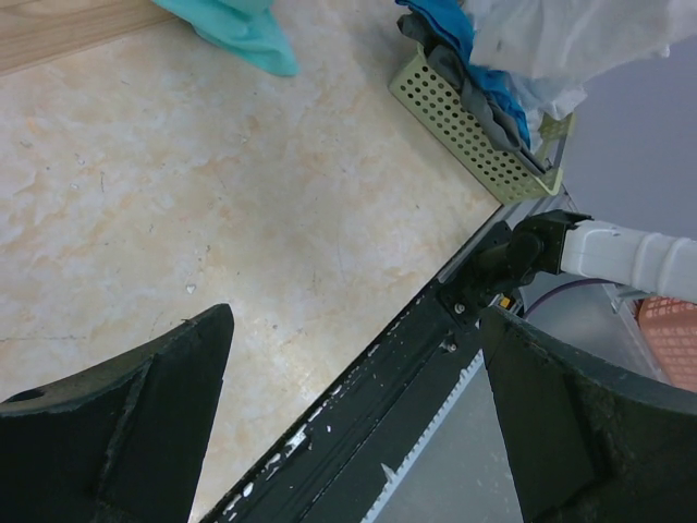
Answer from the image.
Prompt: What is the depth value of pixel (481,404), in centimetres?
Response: 55.8

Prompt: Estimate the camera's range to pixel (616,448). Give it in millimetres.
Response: 71

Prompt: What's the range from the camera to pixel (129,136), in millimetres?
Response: 394

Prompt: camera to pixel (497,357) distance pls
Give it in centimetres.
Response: 13.3

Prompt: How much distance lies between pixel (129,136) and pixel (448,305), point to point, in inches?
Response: 16.2

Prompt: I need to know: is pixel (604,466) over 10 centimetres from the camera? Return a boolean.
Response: False

